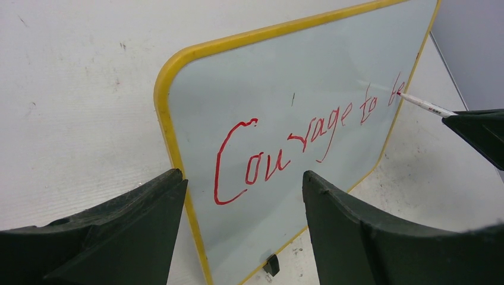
Prompt: Align with the whiteboard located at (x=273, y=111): left or right?
Response: right

Prompt: What's the camera's distance to the white marker located at (x=432, y=108)? Use cm.
Response: 33.1 centimeters

Prompt: In gripper-forward terms, how far away is the whiteboard from the tips? Use cm.
Response: 6.0 centimeters

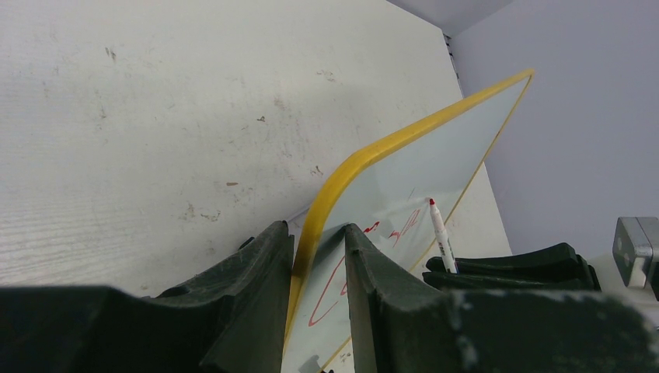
Prompt: Align with the whiteboard located at (x=420, y=165): left or right?
Response: right

Prompt: What's the camera's distance to the whiteboard located at (x=420, y=165)? Use cm.
Response: 18.6 centimeters

Prompt: In gripper-forward terms, how far away is the white marker from the tips? Use cm.
Response: 6.2 centimeters

